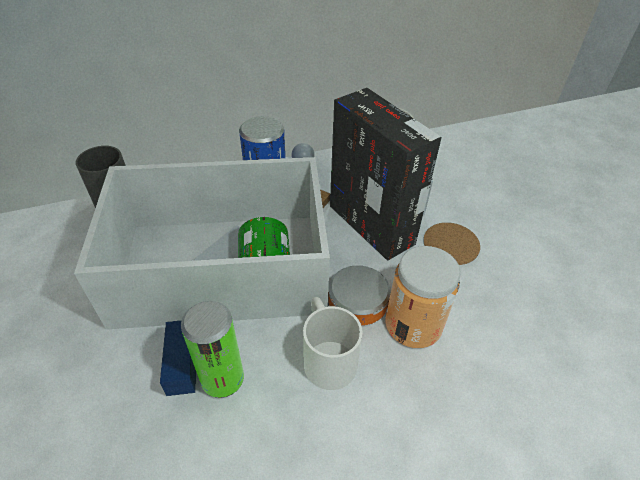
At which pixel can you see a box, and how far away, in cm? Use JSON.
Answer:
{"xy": [380, 170], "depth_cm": 64.6}

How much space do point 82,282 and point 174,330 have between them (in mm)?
123

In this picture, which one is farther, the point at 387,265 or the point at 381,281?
the point at 387,265

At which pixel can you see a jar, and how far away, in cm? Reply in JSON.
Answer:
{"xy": [422, 296], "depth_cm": 54.9}

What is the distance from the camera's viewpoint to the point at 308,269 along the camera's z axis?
59.0 cm

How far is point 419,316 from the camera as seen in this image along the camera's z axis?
572 millimetres

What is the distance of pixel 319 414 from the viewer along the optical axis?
56.7 cm

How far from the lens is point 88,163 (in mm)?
767

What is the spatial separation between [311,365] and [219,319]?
133 millimetres

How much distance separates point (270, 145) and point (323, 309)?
31.8cm

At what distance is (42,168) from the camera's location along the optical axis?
7.411 feet

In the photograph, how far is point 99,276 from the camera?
56.3 centimetres

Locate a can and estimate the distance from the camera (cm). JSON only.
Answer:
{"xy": [213, 348], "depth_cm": 49.3}

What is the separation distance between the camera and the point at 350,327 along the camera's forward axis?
0.586 meters

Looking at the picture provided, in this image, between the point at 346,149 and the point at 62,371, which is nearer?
the point at 62,371

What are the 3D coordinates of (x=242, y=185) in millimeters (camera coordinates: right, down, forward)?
(-119, -83, 728)

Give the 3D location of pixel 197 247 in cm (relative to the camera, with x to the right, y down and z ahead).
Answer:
(-19.1, 1.2, 74.2)

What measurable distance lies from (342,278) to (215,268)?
0.183 metres

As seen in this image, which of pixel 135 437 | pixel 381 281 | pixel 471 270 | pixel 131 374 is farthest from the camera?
pixel 471 270

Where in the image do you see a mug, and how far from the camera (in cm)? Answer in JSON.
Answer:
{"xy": [331, 340], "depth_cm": 62.7}

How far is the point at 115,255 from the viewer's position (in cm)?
66.9
